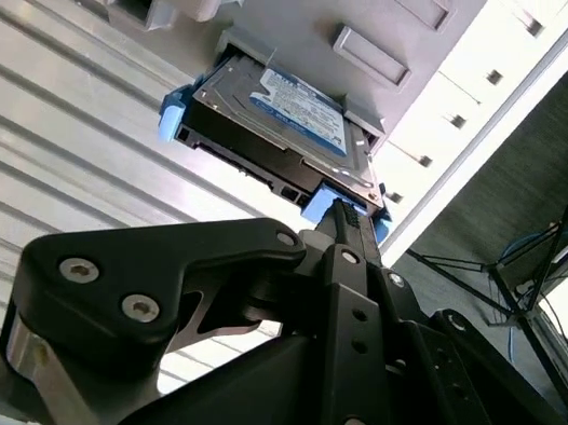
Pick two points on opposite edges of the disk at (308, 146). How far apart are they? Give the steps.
Physical span ≈ 9.7 cm
Endpoints: (199, 86), (377, 185)
Span in the image = √((377 - 199)² + (185 - 86)²) = 204 px
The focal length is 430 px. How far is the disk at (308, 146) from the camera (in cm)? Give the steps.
Depth = focal length × physical span / span in the image = 430 × 9.7 / 204 = 20.4 cm
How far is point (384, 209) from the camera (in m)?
0.210
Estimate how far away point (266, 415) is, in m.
0.068
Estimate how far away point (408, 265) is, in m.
1.430
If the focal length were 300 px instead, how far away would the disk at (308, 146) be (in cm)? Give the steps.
Depth = focal length × physical span / span in the image = 300 × 9.7 / 204 = 14.3 cm
